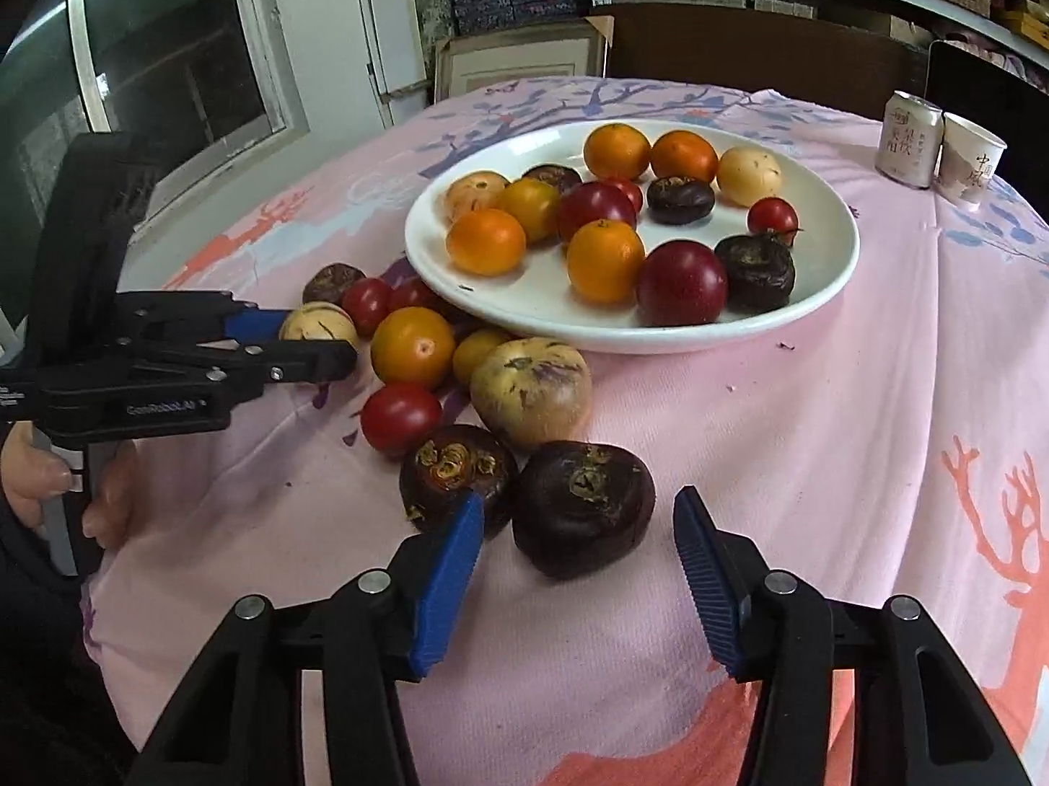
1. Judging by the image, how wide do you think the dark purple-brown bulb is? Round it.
4 cm
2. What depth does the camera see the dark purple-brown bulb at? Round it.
13 cm
